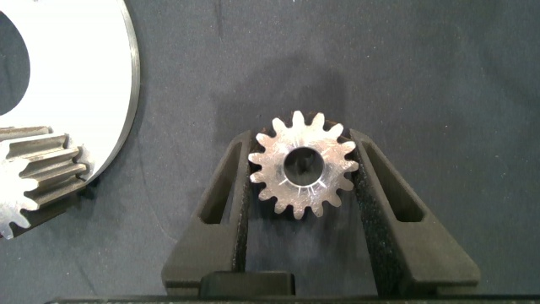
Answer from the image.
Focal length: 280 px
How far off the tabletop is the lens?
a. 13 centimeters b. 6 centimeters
a
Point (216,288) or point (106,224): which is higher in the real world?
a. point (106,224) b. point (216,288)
b
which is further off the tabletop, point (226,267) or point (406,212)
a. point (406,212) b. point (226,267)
b
